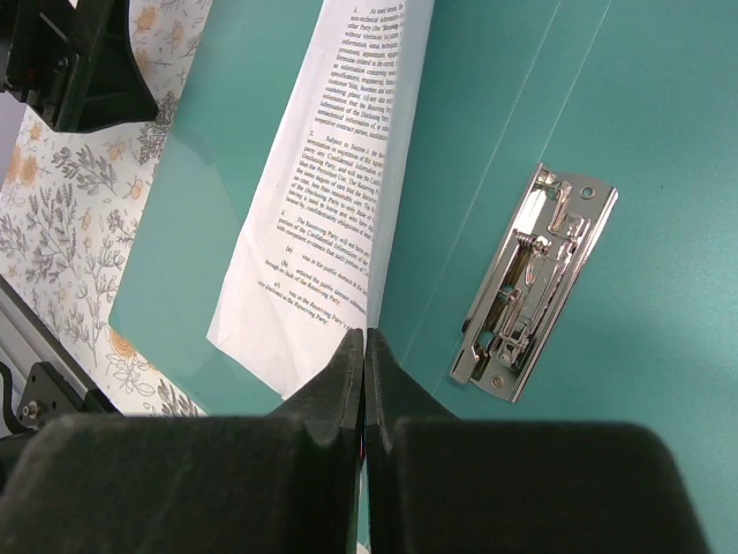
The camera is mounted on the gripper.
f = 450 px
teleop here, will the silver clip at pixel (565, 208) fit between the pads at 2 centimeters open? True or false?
false

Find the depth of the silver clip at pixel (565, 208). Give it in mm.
189 millimeters

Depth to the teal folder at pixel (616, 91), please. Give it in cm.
18 centimeters

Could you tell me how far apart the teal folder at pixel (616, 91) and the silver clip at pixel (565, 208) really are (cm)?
5 centimeters

